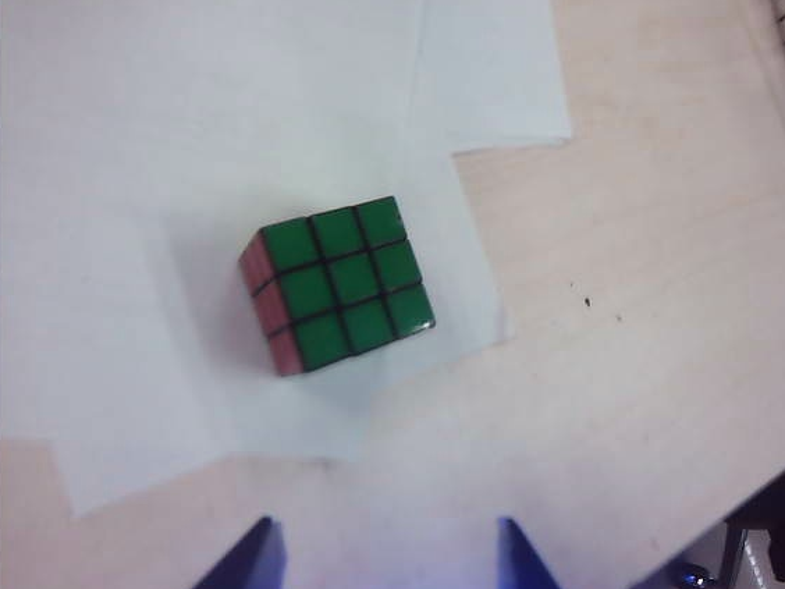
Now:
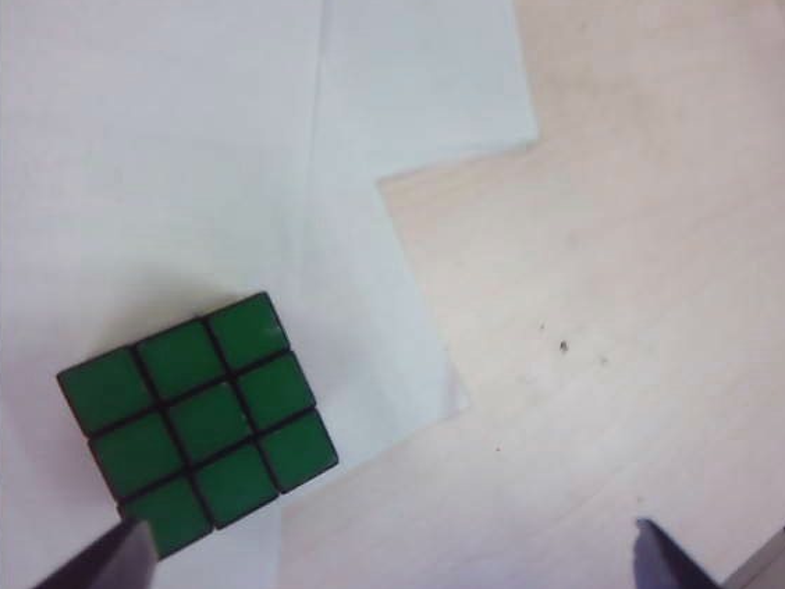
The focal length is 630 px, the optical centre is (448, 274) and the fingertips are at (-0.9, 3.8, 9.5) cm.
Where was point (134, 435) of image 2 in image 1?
[305, 278]
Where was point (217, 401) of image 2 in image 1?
[359, 265]
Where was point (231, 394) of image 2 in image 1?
[368, 262]
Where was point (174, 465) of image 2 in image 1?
[329, 304]
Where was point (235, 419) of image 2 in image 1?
[370, 280]
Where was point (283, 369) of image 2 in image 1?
[402, 252]
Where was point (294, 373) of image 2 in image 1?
[409, 256]
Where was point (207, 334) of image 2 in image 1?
[355, 218]
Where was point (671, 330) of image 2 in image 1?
[672, 301]
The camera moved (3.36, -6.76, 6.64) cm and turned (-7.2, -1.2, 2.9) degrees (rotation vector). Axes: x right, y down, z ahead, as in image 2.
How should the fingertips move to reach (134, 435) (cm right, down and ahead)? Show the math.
Match in image 1: (305, 278)
Lens distortion: small
Corrected for the turn = (305, 278) rotated by (7.2, 1.2, -2.9) degrees = (316, 206)
Parallax in y = 206 − 435 = -229 px
Pixels from centre = 206 − 274 = -68 px
Depth = (focal length × move down − pixels from centre × move ahead) / parallax = (630 × (-6.76) − (-68) × 6.64) / (-229) = (-4258.8 − (-451.52)) / (-229) = -3807.28 / (-229) = 16.6 cm
Right of the camera = (x − centre x) × depth / focal length = (134 − 448) × 16.6 / 630 = -8.3 cm
Down from the camera = (y − centre y) × depth / focal length = (435 − 274) × 16.6 / 630 = 4.2 cm
Offset = (right, down, depth) − fingertips = (-8.3, 4.2, 16.6) − (-0.9, 3.8, 9.5) = (-7.4, 0.4, 7.1) cm
Between the fingers? no
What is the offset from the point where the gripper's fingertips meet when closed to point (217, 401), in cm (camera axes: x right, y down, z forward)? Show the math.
Match in image 1: (359, 265)
Lens distortion: small
Corrected for the turn = (359, 265) rotated by (7.2, 1.2, -2.9) degrees = (369, 190)
Parallax in y = 190 − 401 = -211 px
Pixels from centre = 190 − 274 = -84 px
Depth = (focal length × move down − pixels from centre × move ahead) / parallax = (630 × (-6.76) − (-84) × 6.64) / (-211) = (-4258.8 − (-557.76)) / (-211) = -3701.04 / (-211) = 17.5 cm
Right of the camera = (x − centre x) × depth / focal length = (217 − 448) × 17.5 / 630 = -6.4 cm
Down from the camera = (y − centre y) × depth / focal length = (401 − 274) × 17.5 / 630 = 3.5 cm
Offset = (right, down, depth) − fingertips = (-6.4, 3.5, 17.5) − (-0.9, 3.8, 9.5) = (-5.5, -0.3, 8.0) cm
Between the fingers? no
